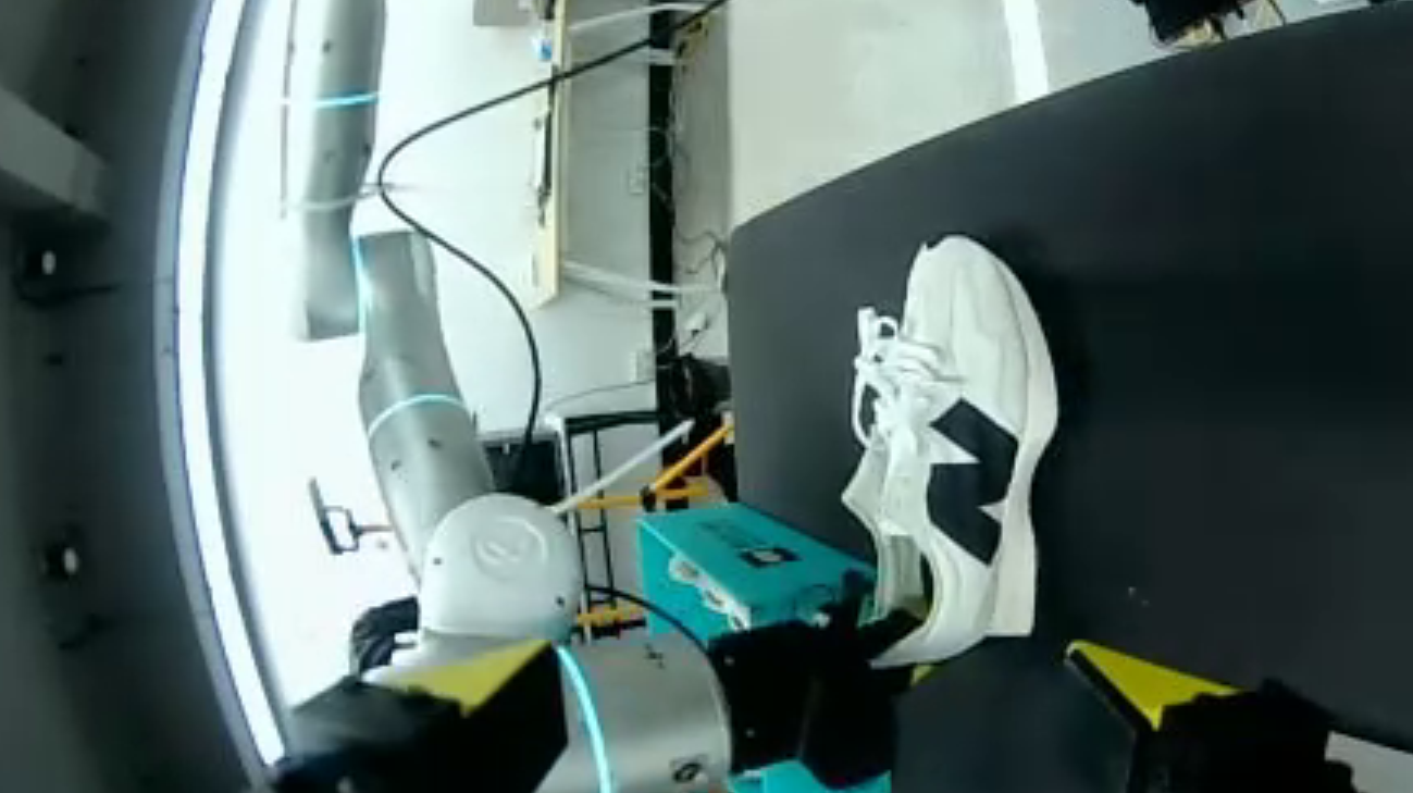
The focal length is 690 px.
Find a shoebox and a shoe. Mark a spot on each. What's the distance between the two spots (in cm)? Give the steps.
Shoebox: pixel (726, 569), depth ≈ 71.9 cm
Shoe: pixel (957, 406), depth ≈ 43.4 cm
Offset across the image ≈ 24.9 cm
Depth offset = 71.9 − 43.4 = 28.5 cm
Straight-line distance = √(offset across the image² + depth offset²) = √(24.9² + 28.5²) = 37.8 cm
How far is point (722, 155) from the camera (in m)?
2.860
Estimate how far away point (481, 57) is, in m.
2.951
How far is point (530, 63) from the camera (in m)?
3.075
